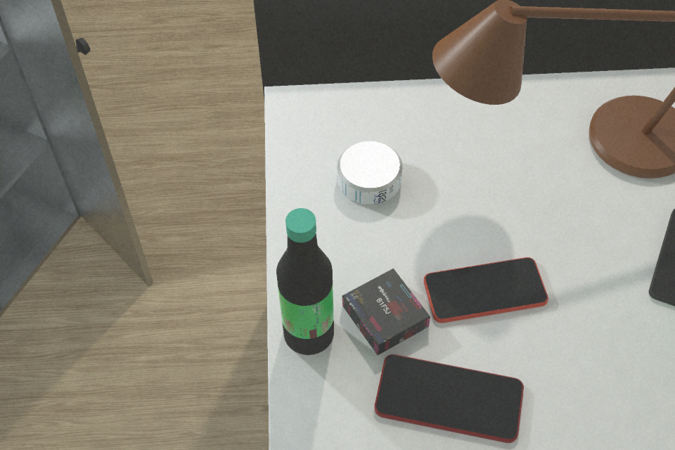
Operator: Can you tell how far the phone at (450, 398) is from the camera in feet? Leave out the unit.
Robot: 3.4
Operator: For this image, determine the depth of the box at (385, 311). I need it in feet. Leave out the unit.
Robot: 3.6
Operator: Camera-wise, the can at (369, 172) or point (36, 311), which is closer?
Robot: can at (369, 172)
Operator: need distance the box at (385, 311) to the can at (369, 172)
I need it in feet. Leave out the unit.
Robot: 0.7
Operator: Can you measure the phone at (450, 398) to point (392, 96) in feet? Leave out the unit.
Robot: 1.5
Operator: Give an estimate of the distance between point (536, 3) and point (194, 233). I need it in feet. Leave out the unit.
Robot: 3.2
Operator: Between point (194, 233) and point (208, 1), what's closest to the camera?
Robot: point (194, 233)
